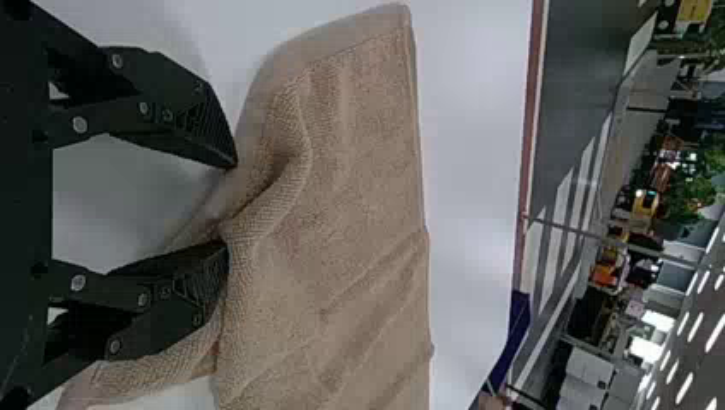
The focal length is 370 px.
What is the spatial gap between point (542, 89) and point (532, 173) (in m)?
0.752

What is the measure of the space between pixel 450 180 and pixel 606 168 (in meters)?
7.218

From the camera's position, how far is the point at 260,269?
23.6 cm

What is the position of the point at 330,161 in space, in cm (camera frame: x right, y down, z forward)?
(-2.3, -3.1, 27.0)

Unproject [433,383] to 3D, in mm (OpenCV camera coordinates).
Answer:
(109, 278, 569)

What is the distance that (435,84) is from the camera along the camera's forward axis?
13.69 inches

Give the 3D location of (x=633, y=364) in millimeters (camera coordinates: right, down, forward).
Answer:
(5453, 3257, 7378)

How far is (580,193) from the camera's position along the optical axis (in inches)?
209.49

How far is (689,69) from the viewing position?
24.869 feet

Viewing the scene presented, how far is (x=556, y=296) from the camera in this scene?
6.011 m

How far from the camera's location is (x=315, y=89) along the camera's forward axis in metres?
0.242

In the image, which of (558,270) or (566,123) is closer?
(566,123)

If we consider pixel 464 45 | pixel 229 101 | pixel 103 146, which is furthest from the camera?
pixel 464 45

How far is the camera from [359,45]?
0.262 m

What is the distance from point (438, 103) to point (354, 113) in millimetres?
121

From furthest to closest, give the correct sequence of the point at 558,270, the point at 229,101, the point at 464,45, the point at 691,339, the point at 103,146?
the point at 691,339 → the point at 558,270 → the point at 464,45 → the point at 229,101 → the point at 103,146

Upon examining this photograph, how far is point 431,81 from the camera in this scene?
1.125ft

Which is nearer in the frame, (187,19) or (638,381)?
(187,19)

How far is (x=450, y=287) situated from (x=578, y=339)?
9194mm

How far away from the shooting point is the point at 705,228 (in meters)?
8.580

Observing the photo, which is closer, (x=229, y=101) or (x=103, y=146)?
(x=103, y=146)

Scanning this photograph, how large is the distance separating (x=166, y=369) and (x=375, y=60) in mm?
245

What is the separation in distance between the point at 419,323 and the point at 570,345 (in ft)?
28.834
